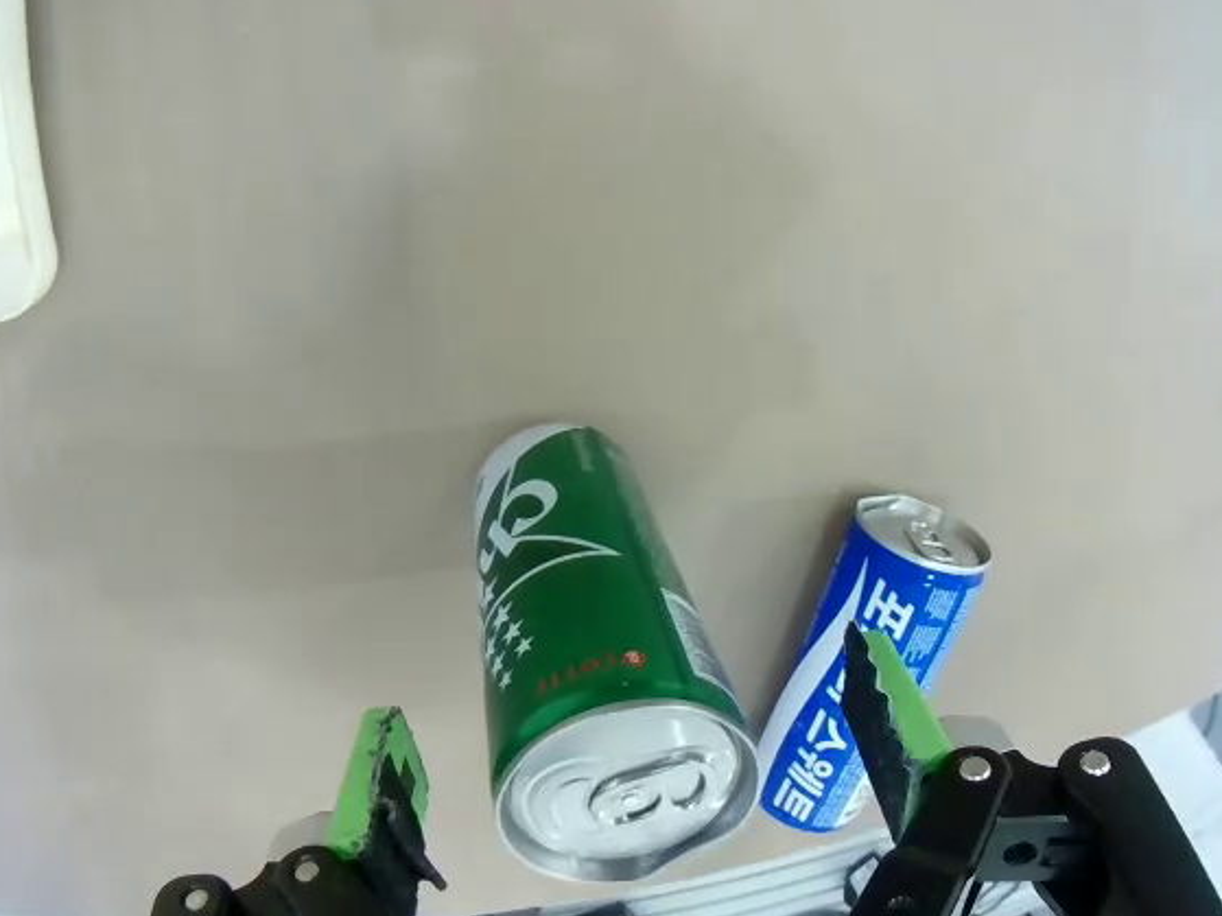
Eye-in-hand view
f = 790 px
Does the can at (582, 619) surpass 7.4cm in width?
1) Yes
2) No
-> 2
